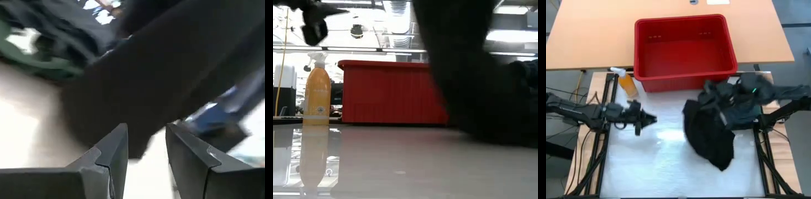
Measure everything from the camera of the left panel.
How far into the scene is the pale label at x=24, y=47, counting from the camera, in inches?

13.7 in

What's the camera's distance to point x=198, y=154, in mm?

67 mm

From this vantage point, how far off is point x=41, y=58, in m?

0.360 m

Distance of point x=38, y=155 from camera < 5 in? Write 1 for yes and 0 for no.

0

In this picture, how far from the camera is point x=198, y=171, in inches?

2.5 in

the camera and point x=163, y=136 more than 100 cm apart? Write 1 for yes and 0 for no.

0

